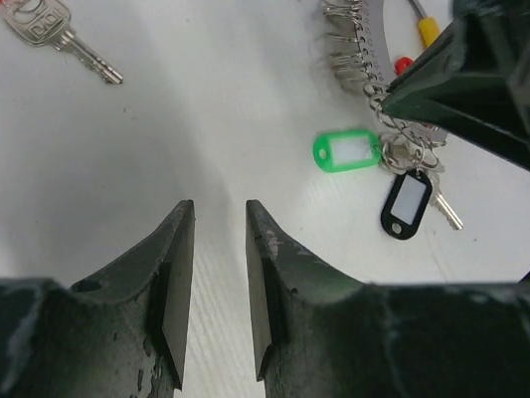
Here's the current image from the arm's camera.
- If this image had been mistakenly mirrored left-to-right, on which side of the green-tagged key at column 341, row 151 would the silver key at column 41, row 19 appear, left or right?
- Right
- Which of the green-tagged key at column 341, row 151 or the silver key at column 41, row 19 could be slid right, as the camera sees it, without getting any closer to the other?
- The green-tagged key
